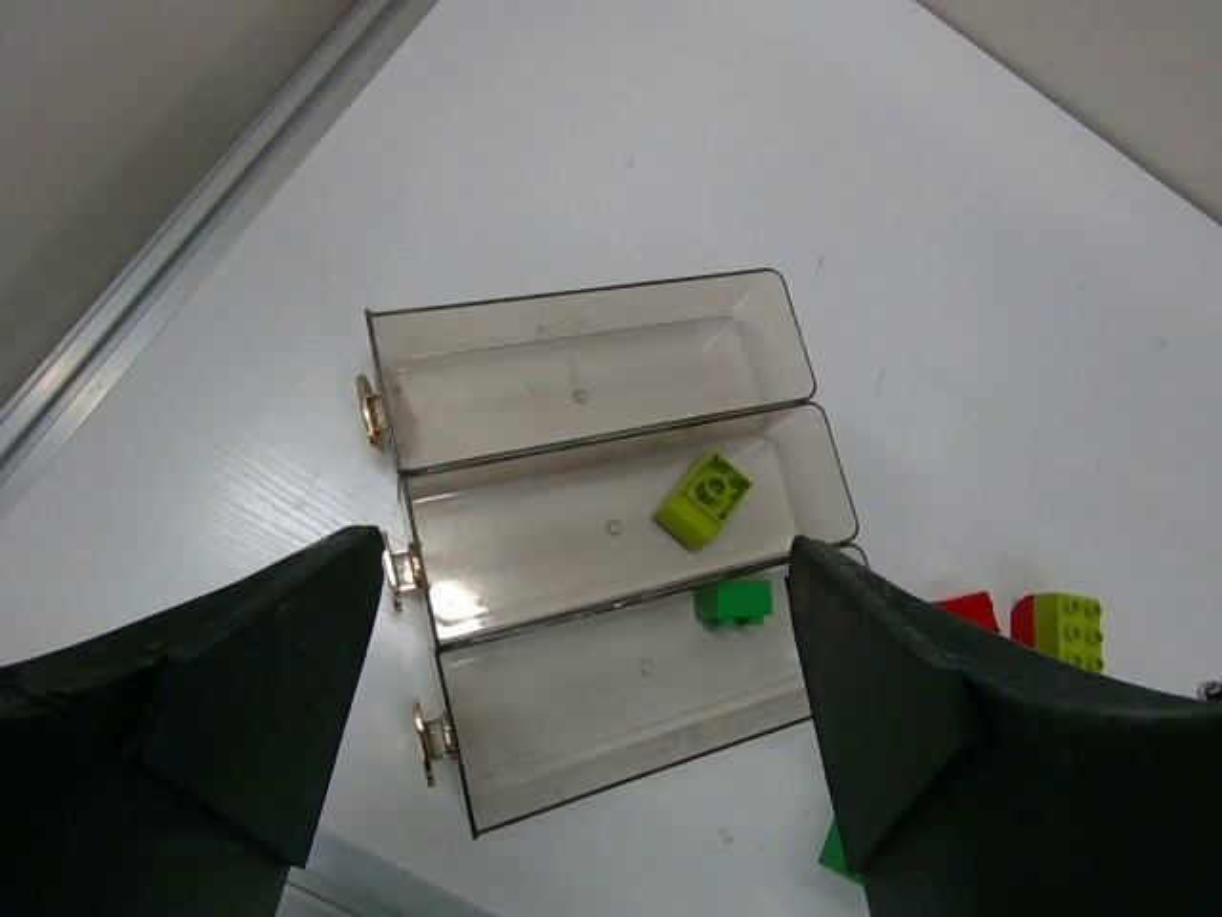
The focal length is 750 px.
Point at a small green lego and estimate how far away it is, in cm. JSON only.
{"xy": [694, 514], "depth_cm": 41.6}
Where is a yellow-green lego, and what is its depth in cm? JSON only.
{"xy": [1066, 619], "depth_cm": 44.8}
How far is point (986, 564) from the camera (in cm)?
48.5
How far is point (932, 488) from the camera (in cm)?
48.7
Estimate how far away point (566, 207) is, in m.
0.46
